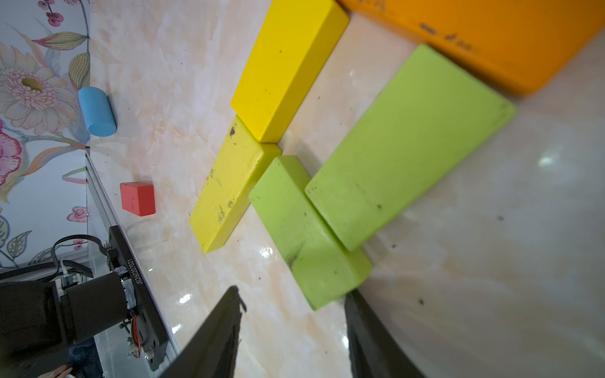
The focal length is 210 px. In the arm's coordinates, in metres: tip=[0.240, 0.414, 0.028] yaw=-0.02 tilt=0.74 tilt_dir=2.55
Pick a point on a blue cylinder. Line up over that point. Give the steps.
Blue cylinder: pixel (99, 121)
Where the gripper would land: (317, 286)
Offset right in the picture: about -0.311 m
Offset up in the picture: about 0.104 m
Picture right, in the arm's axes = (cos(yaw), sin(yaw)) = (cos(-0.02), sin(-0.02)) = (1.000, -0.020)
Picture up, in the arm's axes = (-sin(yaw), cos(yaw)) = (0.020, 1.000)
Move = offset right * picture right + offset up * picture up = -0.311 * (1.000, -0.020) + 0.104 * (0.020, 1.000) = (-0.309, 0.110) m
Target = tip + move = (0.240, 0.414) + (-0.309, 0.110) = (-0.069, 0.524) m
Length of the move = sqrt((-0.309)^2 + 0.110^2) = 0.328 m
Lined up before the move (within 0.02 m)? 0.328 >= 0.02, so no
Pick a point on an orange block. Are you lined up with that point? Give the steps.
Orange block: pixel (513, 41)
Where the gripper would land: (317, 286)
Offset right in the picture: about 0.062 m
Offset up in the picture: about 0.086 m
Picture right, in the arm's axes = (cos(yaw), sin(yaw)) = (cos(-0.02), sin(-0.02)) = (1.000, -0.020)
Picture up, in the arm's axes = (-sin(yaw), cos(yaw)) = (0.020, 1.000)
Move = offset right * picture right + offset up * picture up = 0.062 * (1.000, -0.020) + 0.086 * (0.020, 1.000) = (0.064, 0.085) m
Target = tip + move = (0.240, 0.414) + (0.064, 0.085) = (0.304, 0.499) m
Length of the move = sqrt(0.064^2 + 0.085^2) = 0.106 m
Lined up (within 0.02 m)? 0.106 >= 0.02, so no
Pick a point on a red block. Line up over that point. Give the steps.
Red block: pixel (137, 198)
Where the gripper would land: (317, 286)
Offset right in the picture: about -0.209 m
Offset up in the picture: about 0.022 m
Picture right, in the arm's axes = (cos(yaw), sin(yaw)) = (cos(-0.02), sin(-0.02)) = (1.000, -0.020)
Picture up, in the arm's axes = (-sin(yaw), cos(yaw)) = (0.020, 1.000)
Move = offset right * picture right + offset up * picture up = -0.209 * (1.000, -0.020) + 0.022 * (0.020, 1.000) = (-0.209, 0.026) m
Target = tip + move = (0.240, 0.414) + (-0.209, 0.026) = (0.031, 0.440) m
Length of the move = sqrt((-0.209)^2 + 0.026^2) = 0.211 m
Lined up before the move (within 0.02 m)? 0.211 >= 0.02, so no
